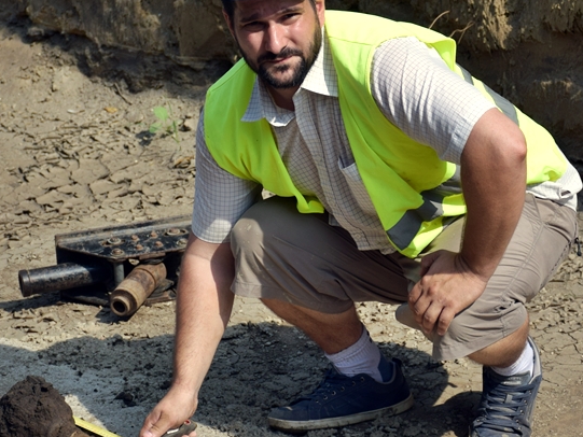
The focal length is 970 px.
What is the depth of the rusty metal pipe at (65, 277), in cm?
409.0
